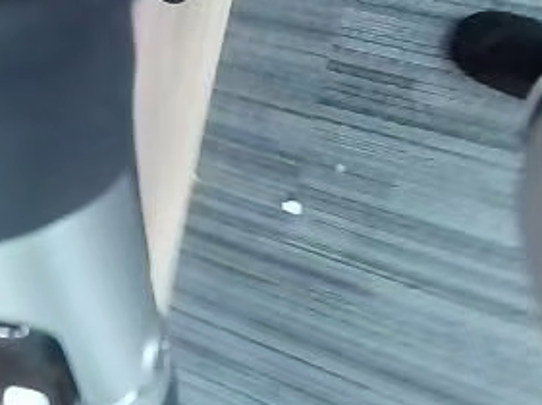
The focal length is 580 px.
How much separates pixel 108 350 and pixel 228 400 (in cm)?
66.5

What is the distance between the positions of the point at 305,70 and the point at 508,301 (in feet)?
0.957

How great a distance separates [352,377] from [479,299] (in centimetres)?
15.4

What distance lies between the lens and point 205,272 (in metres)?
0.679

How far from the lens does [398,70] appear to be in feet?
1.889

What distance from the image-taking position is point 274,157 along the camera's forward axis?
2.059ft

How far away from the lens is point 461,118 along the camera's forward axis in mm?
572

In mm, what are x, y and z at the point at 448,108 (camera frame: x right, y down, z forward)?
(166, -91, 573)

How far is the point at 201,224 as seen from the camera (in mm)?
667

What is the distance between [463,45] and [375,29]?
8.2 cm

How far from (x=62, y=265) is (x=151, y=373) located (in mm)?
26

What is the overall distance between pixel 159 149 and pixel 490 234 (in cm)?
33.1

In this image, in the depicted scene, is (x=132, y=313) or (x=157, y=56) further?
(x=157, y=56)

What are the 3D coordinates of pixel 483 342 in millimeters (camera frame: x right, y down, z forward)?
(199, 130, 613)

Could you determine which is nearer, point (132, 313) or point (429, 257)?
point (132, 313)

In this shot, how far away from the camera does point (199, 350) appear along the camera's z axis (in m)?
0.701

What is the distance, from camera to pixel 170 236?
2.172ft

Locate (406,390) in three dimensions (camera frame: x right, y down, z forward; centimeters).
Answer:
(13.2, 18.6, 64.4)

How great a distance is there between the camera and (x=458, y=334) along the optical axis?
2.023 ft

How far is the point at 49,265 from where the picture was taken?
61 mm
